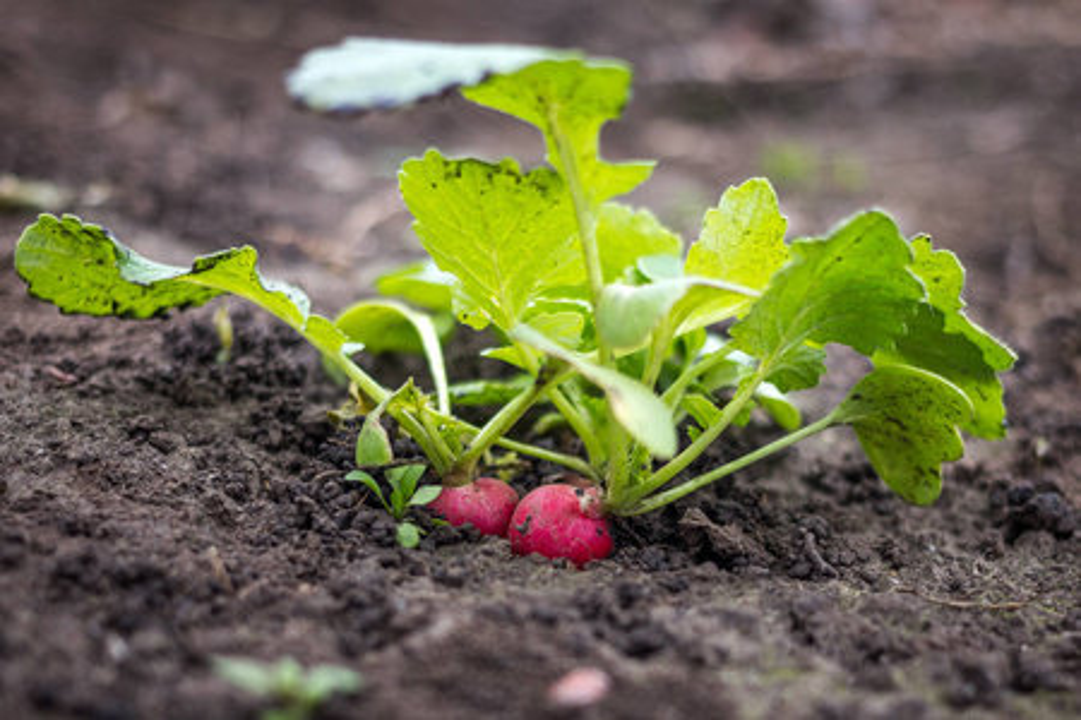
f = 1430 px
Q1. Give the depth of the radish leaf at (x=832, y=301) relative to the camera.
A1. 387 millimeters.

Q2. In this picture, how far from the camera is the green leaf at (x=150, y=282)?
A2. 396 millimeters.

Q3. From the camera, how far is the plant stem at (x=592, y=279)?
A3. 380 millimeters.

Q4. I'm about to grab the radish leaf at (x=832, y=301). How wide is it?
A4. 50 millimeters.

